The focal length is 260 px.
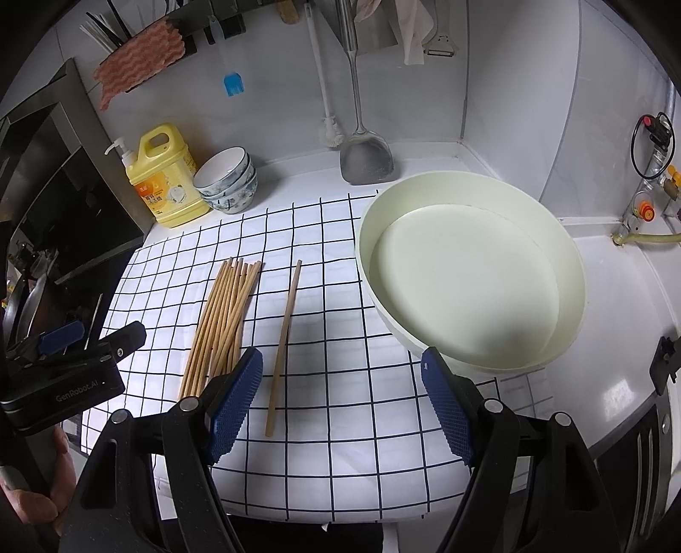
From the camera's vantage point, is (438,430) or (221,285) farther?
(221,285)

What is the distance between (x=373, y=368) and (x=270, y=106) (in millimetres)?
466

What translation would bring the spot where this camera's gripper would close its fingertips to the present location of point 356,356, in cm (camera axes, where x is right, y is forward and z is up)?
(1.5, 15.9, -3.8)

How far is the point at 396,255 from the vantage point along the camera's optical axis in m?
0.327

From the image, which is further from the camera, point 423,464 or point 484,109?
point 484,109

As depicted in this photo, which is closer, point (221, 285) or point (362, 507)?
point (362, 507)

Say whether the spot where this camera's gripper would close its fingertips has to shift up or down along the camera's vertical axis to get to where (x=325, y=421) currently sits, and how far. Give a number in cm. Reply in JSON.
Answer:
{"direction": "down", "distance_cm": 10.2}

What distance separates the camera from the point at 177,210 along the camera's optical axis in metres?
0.446

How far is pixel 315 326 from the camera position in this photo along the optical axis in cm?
31.5

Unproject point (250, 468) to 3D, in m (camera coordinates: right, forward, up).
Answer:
(-0.099, 0.224, -0.195)

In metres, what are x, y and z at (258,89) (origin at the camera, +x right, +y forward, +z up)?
(-0.149, 0.348, 0.358)

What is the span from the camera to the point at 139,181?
363mm

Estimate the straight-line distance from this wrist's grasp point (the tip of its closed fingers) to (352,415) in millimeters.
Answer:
154

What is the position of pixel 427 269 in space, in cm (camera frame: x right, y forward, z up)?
(10.5, 30.9, 2.5)

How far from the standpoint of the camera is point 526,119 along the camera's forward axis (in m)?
0.246

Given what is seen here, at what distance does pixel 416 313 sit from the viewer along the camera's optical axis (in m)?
0.280

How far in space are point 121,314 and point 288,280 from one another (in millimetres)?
348

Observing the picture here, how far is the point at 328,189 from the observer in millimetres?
467

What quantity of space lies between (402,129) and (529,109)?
0.270 meters

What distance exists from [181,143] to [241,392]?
19.11 inches

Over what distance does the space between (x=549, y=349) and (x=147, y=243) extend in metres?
0.753

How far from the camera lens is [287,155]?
1.572 ft

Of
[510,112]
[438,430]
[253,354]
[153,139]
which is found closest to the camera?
[253,354]

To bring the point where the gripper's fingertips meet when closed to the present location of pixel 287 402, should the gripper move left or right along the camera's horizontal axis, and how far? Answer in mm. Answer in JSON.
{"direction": "left", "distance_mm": 61}

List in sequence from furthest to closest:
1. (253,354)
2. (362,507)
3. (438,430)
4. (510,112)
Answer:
(510,112)
(438,430)
(362,507)
(253,354)

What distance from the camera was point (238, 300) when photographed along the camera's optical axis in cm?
34.3

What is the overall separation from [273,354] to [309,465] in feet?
0.450
